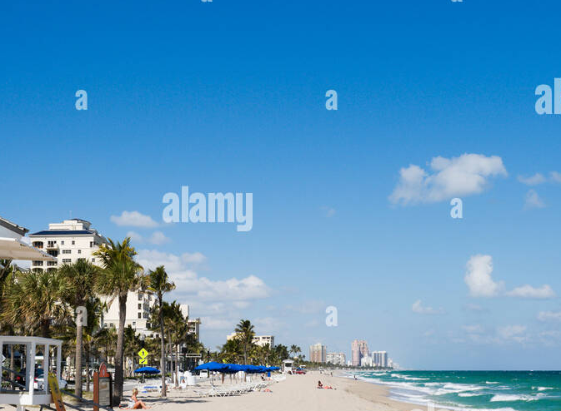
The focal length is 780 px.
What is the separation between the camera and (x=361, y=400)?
188ft

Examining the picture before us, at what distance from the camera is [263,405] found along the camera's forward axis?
140ft

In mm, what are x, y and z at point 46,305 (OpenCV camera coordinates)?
(-11404, 4880, 36878)

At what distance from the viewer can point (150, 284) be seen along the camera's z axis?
53442mm

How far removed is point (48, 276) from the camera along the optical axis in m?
38.2

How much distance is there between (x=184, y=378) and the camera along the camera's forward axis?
2561 inches

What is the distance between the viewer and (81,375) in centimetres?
3382

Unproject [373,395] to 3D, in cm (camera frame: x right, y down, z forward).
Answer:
(865, 1778, 7283)

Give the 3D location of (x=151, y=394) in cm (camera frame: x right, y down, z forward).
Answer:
(-842, 1238, 4973)

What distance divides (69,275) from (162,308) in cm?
1546

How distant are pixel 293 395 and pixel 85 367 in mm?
20602

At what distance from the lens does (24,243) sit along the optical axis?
44.1 ft

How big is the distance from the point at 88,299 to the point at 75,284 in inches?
96.8

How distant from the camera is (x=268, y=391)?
219 feet

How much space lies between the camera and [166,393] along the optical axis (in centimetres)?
4805
